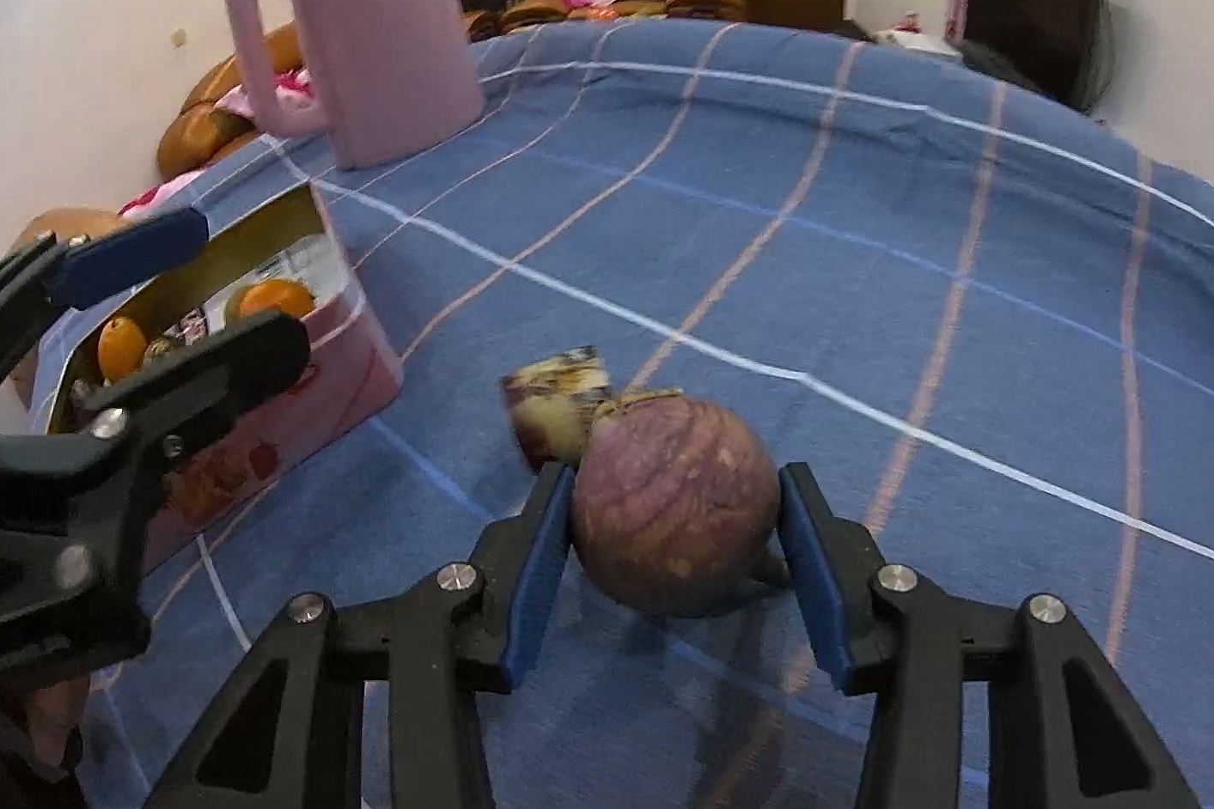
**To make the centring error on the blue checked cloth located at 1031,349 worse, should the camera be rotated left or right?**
Left

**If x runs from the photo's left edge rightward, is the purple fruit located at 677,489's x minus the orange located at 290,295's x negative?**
No

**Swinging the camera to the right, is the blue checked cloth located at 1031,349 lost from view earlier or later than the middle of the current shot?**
Later

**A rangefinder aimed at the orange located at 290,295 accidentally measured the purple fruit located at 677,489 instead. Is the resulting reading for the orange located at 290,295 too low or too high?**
Too low

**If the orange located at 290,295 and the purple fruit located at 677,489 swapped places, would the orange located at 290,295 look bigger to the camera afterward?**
Yes

